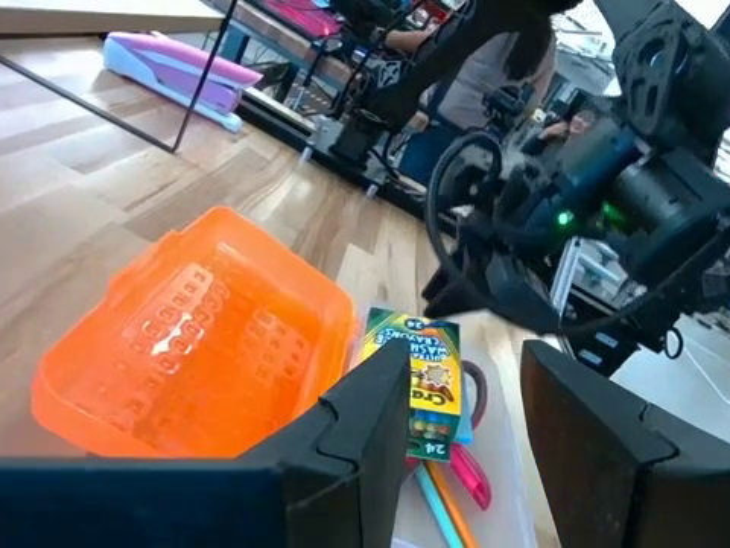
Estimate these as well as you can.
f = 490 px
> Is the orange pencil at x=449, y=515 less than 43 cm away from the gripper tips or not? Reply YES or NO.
YES
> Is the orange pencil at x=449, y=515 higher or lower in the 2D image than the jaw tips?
lower
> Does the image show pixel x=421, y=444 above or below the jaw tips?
below
